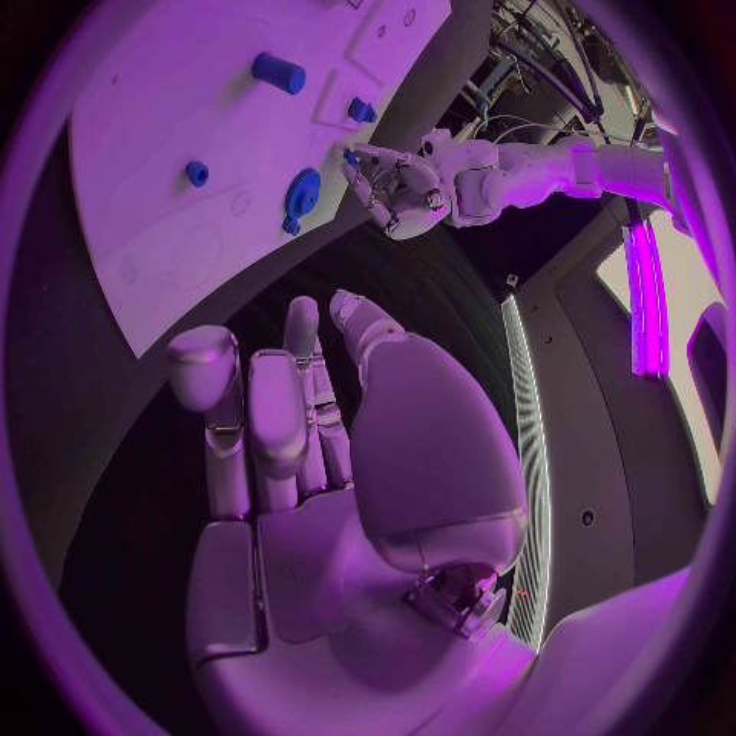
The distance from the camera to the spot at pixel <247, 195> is 15.7cm.
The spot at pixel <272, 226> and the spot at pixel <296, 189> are 4.7cm apart.
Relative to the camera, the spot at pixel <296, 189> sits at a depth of 20.1cm.
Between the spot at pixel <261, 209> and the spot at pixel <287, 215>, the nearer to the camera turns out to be the spot at pixel <261, 209>.
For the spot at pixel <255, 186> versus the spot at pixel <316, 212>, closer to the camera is the spot at pixel <255, 186>.
